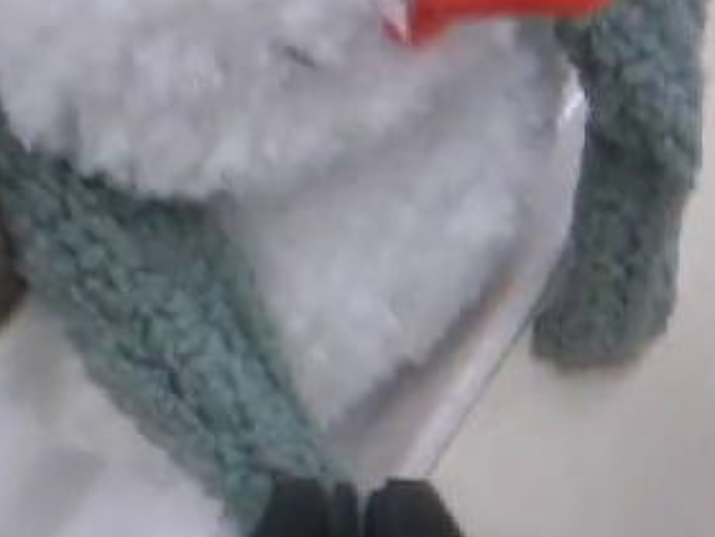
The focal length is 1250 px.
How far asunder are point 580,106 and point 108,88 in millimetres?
214

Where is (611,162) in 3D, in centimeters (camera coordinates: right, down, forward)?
(5.0, -2.1, 24.9)

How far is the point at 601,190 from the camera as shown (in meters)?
0.260

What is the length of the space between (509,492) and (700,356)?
62 millimetres

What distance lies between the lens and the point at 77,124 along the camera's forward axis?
16.5cm

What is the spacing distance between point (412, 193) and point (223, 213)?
0.052 m

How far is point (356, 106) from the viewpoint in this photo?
0.183 metres

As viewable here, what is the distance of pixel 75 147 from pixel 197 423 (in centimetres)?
4.8

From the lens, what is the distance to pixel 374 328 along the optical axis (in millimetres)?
247

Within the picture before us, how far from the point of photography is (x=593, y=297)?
0.292 meters

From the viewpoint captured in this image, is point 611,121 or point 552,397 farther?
point 552,397

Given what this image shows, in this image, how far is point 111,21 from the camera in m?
0.157

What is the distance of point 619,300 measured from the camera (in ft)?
0.951

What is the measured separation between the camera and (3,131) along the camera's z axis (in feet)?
0.548

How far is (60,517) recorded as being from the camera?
1.034 ft

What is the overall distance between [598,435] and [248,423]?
152mm

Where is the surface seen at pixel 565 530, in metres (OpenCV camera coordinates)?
(0.052, 0.066, 0.315)

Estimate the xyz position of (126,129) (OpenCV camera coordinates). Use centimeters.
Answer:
(-3.0, -1.8, 16.6)

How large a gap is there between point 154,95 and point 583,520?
193 millimetres
